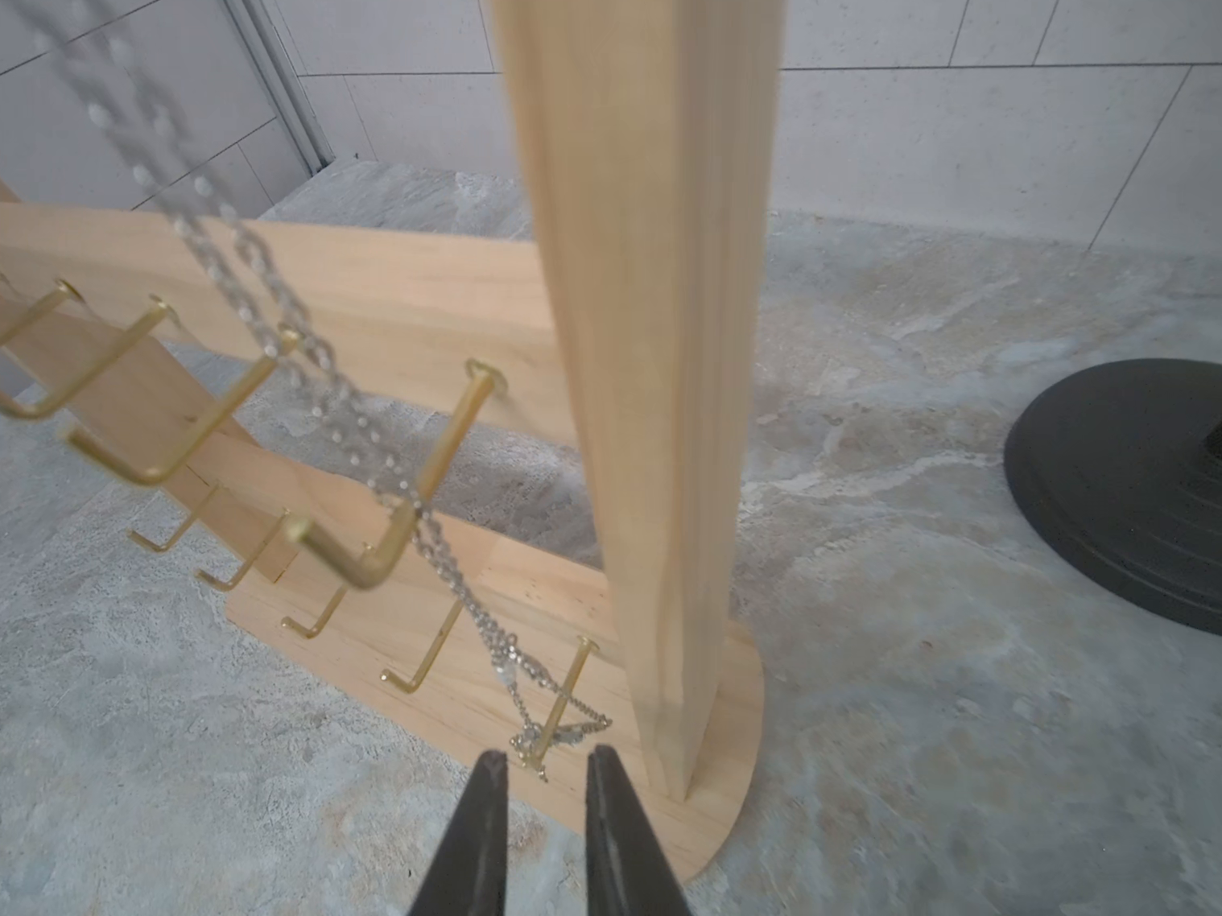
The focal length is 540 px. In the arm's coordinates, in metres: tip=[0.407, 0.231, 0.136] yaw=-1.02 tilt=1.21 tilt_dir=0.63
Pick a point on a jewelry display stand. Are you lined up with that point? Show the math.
Jewelry display stand: pixel (638, 369)
Going straight down, the gripper lands at: (624, 877)
Error right in the image ≈ 0.024 m
Error up in the image ≈ 0.012 m
Image right, in the arm's axes = (cos(yaw), sin(yaw)) = (cos(-1.02), sin(-1.02)) = (0.523, -0.852)
Image up, in the arm's axes = (-sin(yaw), cos(yaw)) = (0.852, 0.523)
Move = error right * image right + error up * image up = 0.024 * (0.523, -0.852) + 0.012 * (0.852, 0.523) = (0.023, -0.014) m
Target = tip + move = (0.407, 0.231) + (0.023, -0.014) = (0.430, 0.217) m
Distance to move = sqrt(0.023^2 + (-0.014)^2) = 0.027 m
Lined up (within 0.02 m)? 0.027 >= 0.02, so no
